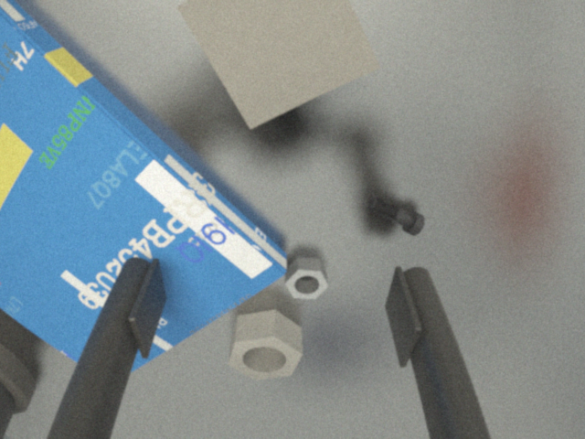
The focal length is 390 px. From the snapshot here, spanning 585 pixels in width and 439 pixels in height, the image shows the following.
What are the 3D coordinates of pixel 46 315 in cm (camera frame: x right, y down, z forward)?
(-12.5, 4.9, 16.7)

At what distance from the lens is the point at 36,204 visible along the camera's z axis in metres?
0.132

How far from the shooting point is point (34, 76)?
0.344 ft

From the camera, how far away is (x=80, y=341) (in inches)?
6.98

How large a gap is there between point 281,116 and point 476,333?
0.162m

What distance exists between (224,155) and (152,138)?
27 mm

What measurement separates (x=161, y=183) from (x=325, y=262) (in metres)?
0.076

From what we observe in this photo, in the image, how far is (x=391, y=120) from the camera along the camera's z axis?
13.2 centimetres

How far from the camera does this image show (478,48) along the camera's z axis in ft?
0.383

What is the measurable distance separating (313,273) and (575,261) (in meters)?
0.145

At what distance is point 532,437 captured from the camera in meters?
0.304

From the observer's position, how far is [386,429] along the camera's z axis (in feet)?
0.842

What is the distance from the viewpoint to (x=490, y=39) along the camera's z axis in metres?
0.115

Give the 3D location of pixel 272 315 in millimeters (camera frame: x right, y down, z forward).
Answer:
(-9, 44, 178)
